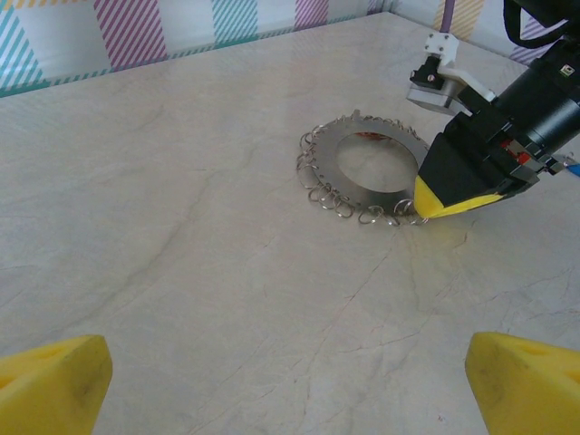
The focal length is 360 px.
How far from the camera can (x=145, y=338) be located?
232mm

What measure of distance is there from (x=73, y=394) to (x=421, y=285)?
24.9cm

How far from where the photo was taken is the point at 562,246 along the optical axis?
0.312 m

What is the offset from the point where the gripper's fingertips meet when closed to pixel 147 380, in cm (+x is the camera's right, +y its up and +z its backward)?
(-8.4, -6.3, -12.2)

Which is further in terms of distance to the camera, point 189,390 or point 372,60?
point 372,60

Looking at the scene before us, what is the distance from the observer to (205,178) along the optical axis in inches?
13.59

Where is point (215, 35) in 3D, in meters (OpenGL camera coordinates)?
(-0.116, 0.306, -0.591)

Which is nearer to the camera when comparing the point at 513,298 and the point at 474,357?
the point at 474,357

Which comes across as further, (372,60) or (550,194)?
(372,60)

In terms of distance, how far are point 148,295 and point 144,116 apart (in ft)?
0.812

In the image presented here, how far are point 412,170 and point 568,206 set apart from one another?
154 mm

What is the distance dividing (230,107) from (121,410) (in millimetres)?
346

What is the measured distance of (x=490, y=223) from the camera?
327 mm

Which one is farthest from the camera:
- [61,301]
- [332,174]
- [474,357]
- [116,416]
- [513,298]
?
[332,174]

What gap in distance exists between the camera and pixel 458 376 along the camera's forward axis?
0.227 m

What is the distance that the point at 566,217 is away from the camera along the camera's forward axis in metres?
0.339

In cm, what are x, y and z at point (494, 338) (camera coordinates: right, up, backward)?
(5.0, -2.8, -8.3)

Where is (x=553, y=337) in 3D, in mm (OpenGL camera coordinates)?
(191, -85, -250)

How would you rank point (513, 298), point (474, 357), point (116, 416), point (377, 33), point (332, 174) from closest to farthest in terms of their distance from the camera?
point (474, 357) < point (116, 416) < point (513, 298) < point (332, 174) < point (377, 33)

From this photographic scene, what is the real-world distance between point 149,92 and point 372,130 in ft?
0.932

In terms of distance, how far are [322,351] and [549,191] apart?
30.5 centimetres

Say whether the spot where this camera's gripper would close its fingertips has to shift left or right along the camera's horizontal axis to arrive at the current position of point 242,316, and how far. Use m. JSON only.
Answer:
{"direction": "left", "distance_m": 0.030}

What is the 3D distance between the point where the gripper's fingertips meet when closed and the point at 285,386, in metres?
0.141

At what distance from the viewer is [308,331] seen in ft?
0.797

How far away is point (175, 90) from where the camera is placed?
18.26 inches

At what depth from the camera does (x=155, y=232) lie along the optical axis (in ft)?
0.968

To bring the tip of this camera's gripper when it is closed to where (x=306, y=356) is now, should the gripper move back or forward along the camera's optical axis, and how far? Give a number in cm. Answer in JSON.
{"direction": "forward", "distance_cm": 13.8}
